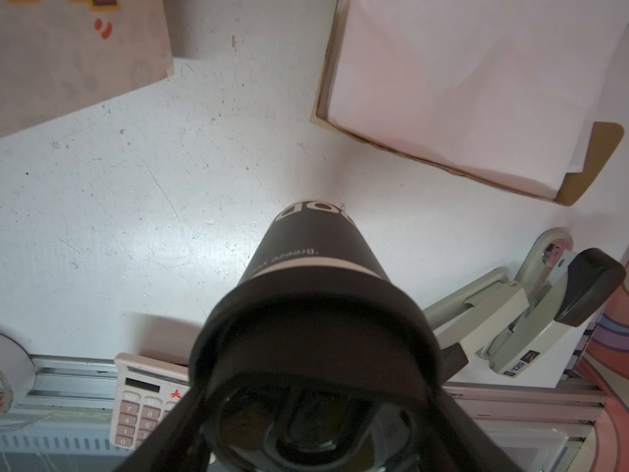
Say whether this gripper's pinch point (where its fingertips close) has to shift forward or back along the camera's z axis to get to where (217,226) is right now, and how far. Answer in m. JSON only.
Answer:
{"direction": "forward", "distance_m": 0.152}

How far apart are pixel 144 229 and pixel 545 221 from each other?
0.394 metres

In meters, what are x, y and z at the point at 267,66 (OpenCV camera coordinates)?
(-0.038, -0.126, 0.211)

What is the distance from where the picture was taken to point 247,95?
8.50 inches

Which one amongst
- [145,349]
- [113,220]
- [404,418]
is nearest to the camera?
[404,418]

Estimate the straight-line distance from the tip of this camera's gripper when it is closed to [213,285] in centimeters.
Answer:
19.7

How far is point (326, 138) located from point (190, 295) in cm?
19.4

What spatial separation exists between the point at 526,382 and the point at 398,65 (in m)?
0.388

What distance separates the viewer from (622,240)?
0.286 meters

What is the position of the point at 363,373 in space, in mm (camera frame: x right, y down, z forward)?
(11, 30, 61)

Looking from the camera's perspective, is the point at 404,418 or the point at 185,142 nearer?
the point at 404,418

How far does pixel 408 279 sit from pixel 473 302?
7.0cm

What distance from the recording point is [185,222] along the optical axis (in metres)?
0.243

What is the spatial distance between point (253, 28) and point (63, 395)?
40.4 cm

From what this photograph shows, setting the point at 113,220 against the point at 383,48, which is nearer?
the point at 383,48

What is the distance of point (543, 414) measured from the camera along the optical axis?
361 mm

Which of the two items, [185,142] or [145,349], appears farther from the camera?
[145,349]

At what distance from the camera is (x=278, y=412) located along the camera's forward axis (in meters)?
0.070

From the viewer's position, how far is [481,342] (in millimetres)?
255

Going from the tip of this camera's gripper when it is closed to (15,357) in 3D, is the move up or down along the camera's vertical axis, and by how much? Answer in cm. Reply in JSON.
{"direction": "down", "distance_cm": 6.4}

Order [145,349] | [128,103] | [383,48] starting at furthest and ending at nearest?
[145,349] > [128,103] > [383,48]

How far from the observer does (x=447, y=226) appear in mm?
265

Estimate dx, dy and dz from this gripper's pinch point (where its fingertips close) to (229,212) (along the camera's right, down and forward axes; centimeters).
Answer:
(-7.9, -7.0, 14.8)

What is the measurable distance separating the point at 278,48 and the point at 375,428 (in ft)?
0.773

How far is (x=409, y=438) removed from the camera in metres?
0.073

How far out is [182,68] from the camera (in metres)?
0.206

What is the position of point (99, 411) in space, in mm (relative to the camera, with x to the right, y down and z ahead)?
(-245, 187, 299)
